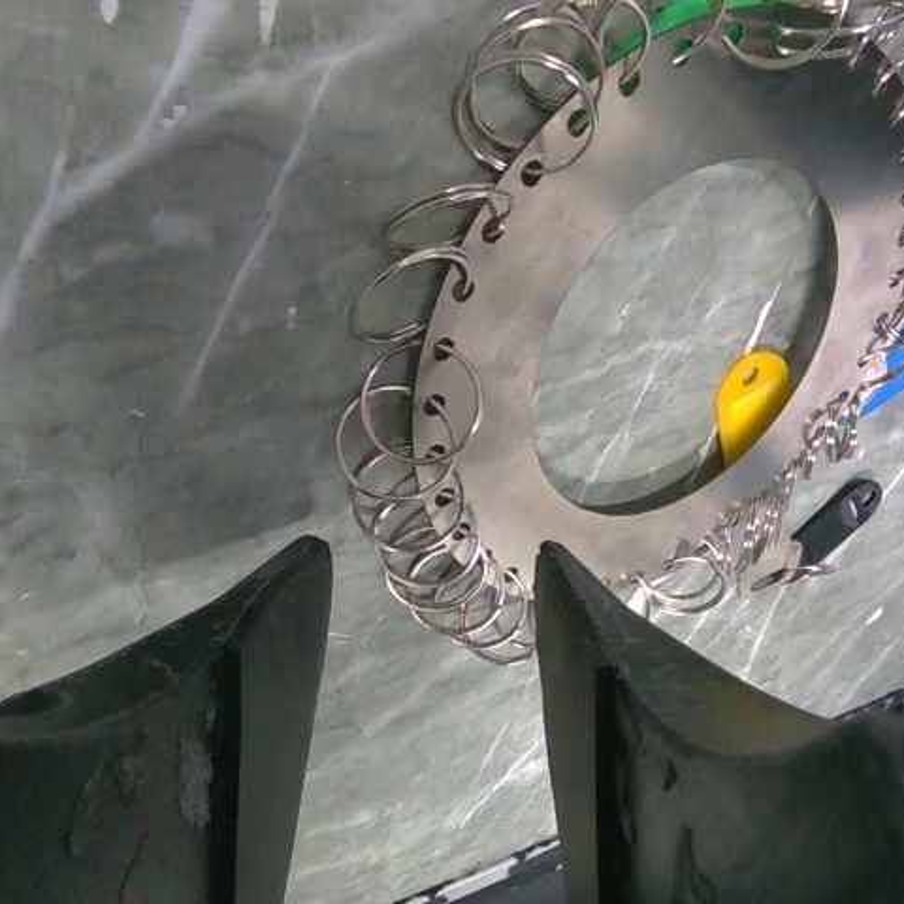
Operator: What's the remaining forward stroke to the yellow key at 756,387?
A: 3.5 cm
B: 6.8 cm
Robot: B
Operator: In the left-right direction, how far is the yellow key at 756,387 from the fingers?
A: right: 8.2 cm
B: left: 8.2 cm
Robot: A
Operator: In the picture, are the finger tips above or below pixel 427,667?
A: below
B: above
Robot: B
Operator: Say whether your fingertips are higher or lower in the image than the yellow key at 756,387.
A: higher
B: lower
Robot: B
